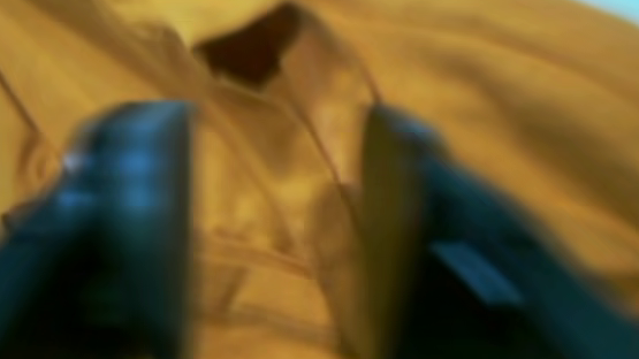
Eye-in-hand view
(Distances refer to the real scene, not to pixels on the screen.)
the spot at pixel 176,69 → the spot at pixel 427,30 length	78 mm.
the spot at pixel 233,61 z-depth	193 mm.
distance from the spot at pixel 431,46 to the spot at pixel 268,199	65 mm.
the spot at pixel 208,66 camera depth	193 mm.
distance camera to the spot at pixel 427,30	175 mm.
